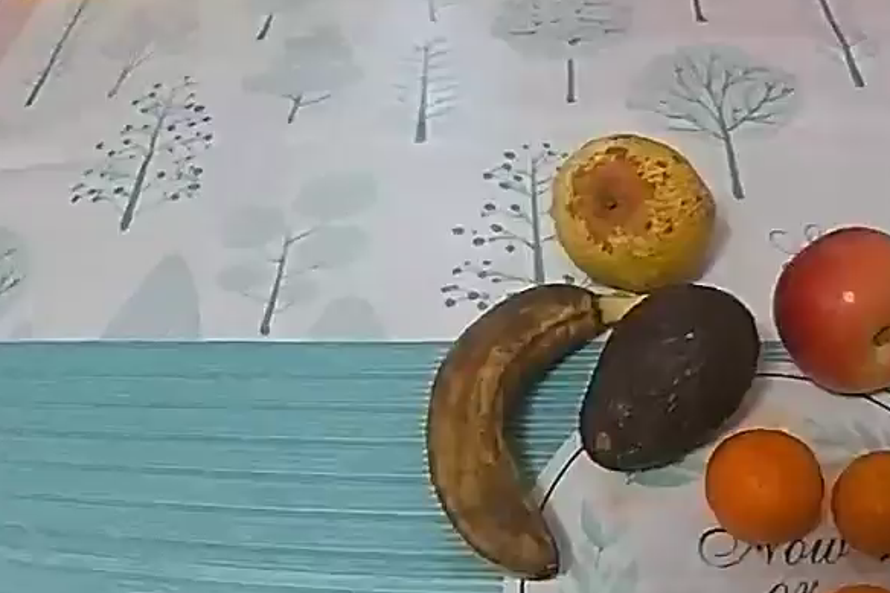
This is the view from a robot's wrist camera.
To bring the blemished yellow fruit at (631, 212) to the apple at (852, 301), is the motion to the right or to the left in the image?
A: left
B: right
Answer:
B
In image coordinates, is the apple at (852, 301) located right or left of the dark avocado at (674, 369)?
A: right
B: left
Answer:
A
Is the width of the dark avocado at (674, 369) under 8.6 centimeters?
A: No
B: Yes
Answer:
B
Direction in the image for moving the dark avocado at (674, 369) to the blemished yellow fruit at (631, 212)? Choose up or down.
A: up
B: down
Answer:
A
